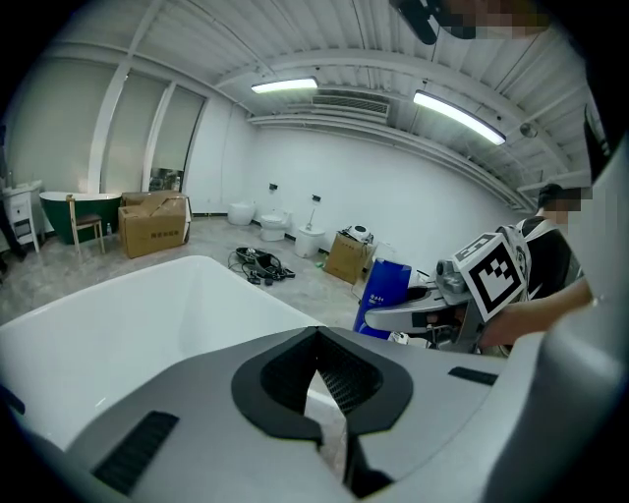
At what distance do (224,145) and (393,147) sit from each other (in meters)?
3.646

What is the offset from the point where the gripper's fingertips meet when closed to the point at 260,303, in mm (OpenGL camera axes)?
(-229, -146, -464)

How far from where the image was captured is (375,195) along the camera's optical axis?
8.627 feet

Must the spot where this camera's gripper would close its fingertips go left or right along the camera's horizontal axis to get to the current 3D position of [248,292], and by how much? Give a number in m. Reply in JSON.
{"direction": "left", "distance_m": 0.292}

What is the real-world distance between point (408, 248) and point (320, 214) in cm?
191.0

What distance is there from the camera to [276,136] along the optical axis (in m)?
2.998

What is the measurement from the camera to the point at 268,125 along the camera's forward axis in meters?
2.936

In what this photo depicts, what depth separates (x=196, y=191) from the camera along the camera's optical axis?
262.7 cm

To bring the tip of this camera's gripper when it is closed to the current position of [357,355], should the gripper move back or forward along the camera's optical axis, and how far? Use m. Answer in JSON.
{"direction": "back", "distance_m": 0.034}

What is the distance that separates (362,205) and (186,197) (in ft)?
9.438

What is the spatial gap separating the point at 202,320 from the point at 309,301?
1.154 meters

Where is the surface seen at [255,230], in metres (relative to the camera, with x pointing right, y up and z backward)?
(-1.383, 0.562, -3.275)

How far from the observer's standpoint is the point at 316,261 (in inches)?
107.50

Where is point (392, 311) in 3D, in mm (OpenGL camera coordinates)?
(88, -65, -150)

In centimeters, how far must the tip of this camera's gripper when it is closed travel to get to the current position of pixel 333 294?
189.0

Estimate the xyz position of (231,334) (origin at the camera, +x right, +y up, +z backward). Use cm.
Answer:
(-39.9, -38.4, -60.8)

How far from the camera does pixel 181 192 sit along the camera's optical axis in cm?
239.1

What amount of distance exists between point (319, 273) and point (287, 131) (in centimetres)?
334.9

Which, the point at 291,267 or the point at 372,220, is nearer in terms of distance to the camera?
the point at 291,267

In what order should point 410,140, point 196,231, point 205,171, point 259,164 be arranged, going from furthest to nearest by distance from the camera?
1. point 259,164
2. point 205,171
3. point 196,231
4. point 410,140

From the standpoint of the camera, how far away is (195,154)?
223.4 cm

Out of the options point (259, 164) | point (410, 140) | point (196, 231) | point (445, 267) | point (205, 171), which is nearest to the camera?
point (445, 267)

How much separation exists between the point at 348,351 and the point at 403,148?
3330 millimetres

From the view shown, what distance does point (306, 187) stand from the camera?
120.81 inches

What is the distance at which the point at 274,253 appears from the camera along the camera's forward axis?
2499mm

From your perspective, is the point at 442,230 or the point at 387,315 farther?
the point at 442,230
